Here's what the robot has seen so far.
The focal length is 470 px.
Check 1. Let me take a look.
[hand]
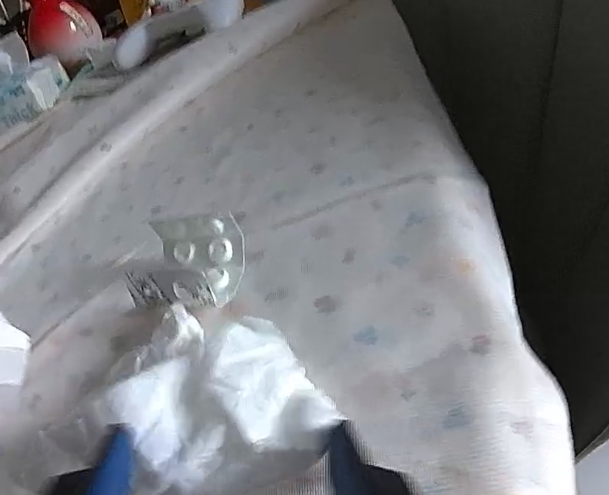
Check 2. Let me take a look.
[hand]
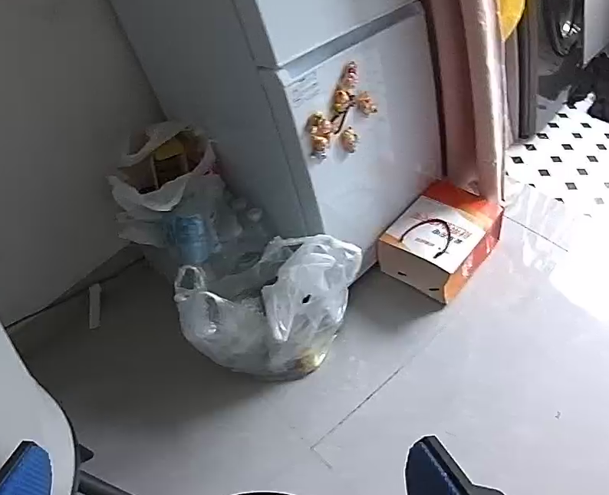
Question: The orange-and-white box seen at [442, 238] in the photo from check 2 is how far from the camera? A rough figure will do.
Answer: 1.04 meters

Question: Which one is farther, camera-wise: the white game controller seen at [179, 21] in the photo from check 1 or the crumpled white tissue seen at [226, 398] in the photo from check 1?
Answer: the white game controller

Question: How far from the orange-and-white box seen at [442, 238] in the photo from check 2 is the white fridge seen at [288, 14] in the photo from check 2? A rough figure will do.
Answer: 0.59 meters

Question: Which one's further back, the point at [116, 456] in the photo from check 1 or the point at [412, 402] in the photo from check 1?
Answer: the point at [412, 402] in the photo from check 1

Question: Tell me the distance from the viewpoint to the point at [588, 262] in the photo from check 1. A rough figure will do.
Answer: 0.33 meters

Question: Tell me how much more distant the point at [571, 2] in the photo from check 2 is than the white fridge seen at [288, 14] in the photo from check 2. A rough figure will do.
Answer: 0.59 meters

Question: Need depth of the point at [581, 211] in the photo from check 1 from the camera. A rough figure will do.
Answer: 0.34 meters

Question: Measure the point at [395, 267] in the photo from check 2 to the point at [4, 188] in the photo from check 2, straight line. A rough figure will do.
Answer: 0.97 meters

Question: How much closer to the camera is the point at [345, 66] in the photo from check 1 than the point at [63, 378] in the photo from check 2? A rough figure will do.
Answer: 0.77 meters

